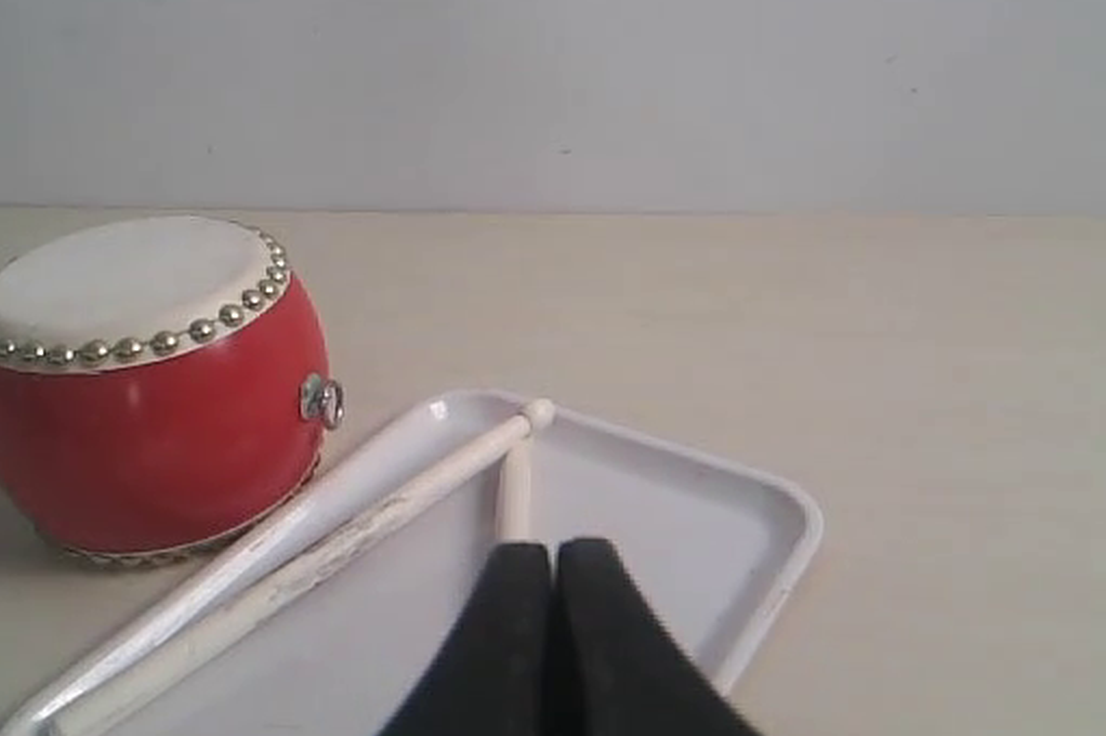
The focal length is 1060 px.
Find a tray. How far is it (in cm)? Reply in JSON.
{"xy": [711, 520], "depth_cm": 42.4}
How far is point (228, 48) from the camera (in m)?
0.657
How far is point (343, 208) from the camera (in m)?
0.709
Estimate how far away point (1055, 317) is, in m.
0.556
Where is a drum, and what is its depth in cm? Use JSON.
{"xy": [137, 418], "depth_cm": 37.7}
